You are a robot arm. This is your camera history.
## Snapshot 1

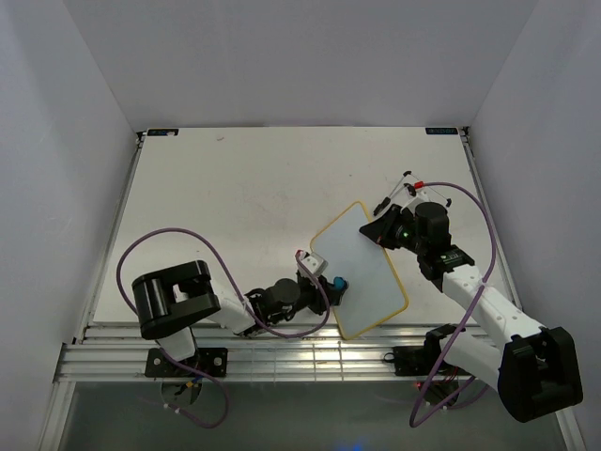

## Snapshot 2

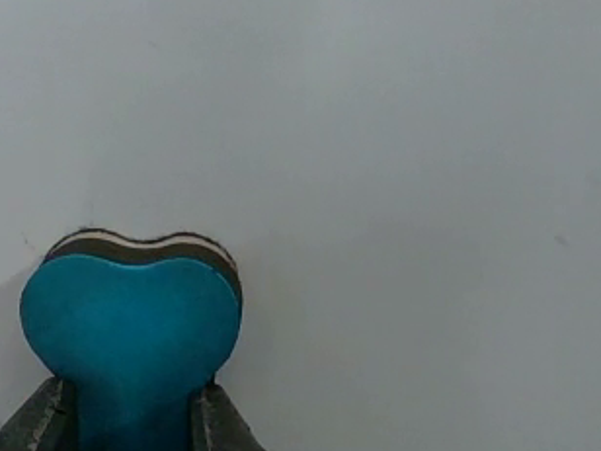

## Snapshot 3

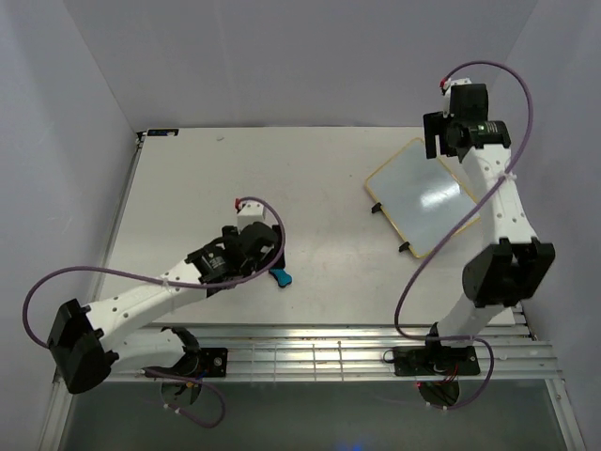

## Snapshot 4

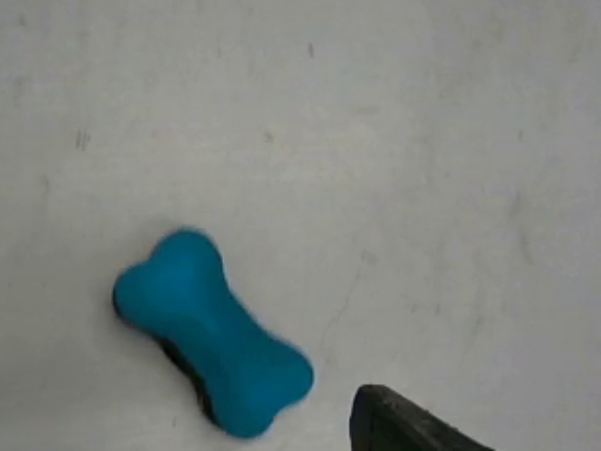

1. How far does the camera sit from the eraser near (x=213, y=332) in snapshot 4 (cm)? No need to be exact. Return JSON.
{"value_cm": 25}
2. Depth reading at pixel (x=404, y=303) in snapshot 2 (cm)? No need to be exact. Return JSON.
{"value_cm": 18}
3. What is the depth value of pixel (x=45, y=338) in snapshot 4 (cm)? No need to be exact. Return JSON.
{"value_cm": 25}
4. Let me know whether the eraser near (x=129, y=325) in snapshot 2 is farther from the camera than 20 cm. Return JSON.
{"value": false}
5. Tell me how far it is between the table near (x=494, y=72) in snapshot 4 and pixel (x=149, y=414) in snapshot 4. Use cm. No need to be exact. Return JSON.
{"value_cm": 18}
